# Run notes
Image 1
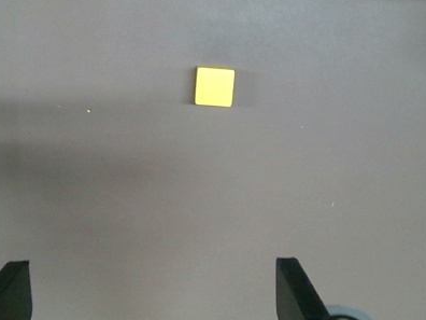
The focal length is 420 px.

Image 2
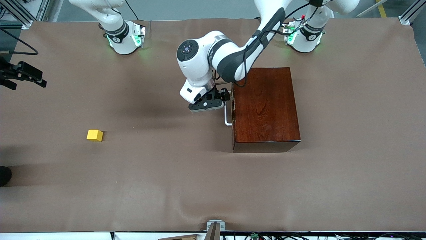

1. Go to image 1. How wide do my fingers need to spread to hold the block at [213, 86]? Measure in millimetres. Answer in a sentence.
The span of the block at [213, 86] from edge to edge is 55mm.
